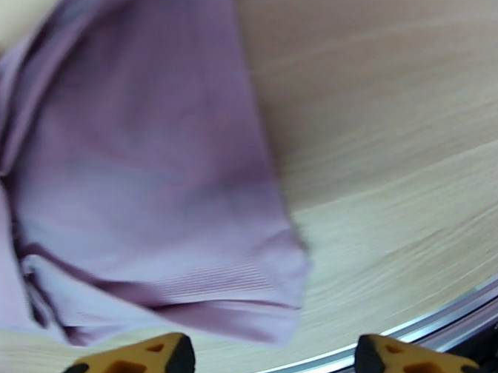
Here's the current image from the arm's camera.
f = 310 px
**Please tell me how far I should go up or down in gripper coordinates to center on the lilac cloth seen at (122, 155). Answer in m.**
0.028 m up

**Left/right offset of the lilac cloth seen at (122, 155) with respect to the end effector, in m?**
0.090 m left

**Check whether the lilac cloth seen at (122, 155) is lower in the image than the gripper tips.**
no

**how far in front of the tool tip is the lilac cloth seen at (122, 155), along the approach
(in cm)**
about 10.3 cm

